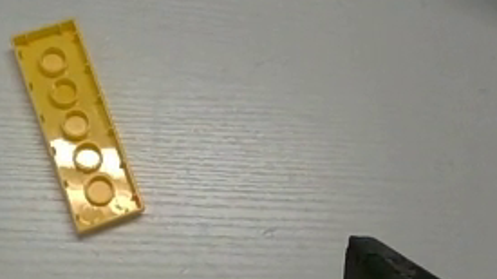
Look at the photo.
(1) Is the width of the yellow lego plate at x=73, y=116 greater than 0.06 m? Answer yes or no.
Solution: No.
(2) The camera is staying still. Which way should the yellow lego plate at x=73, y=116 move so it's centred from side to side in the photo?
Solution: right
